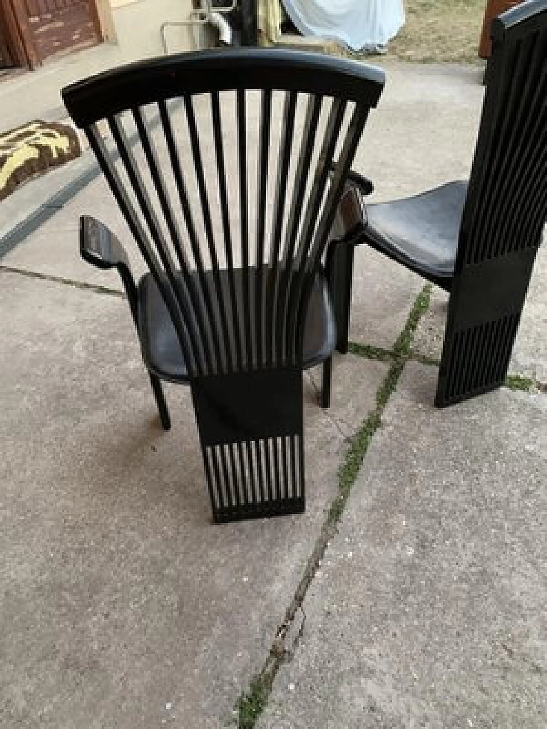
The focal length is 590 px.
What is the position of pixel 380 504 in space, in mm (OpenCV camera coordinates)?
(291, 379, 1602)

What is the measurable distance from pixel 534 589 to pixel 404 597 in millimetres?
310

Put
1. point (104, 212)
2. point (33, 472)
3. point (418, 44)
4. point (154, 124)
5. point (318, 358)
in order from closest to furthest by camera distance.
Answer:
point (318, 358), point (33, 472), point (104, 212), point (154, 124), point (418, 44)

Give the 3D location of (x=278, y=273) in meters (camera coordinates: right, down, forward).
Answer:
(0.01, -0.17, 1.12)

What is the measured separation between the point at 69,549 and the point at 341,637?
0.72 metres

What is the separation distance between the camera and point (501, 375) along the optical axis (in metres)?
1.88

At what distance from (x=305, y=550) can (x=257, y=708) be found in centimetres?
39

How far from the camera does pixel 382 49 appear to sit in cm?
513

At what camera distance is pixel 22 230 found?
9.29ft

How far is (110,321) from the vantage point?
226cm

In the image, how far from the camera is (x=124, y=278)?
1.42 meters

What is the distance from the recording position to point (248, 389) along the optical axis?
130cm

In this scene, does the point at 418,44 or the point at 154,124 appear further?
the point at 418,44

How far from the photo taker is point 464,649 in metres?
1.30

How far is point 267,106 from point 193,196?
93.3 inches

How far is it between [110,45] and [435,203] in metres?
3.10

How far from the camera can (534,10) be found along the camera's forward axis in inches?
42.6

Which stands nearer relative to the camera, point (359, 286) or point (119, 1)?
point (359, 286)

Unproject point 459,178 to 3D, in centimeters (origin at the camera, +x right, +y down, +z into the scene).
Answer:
(98, -98, 311)

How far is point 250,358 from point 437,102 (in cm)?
348

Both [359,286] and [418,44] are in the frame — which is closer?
[359,286]

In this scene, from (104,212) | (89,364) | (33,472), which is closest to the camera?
(33,472)

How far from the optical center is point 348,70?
0.81m
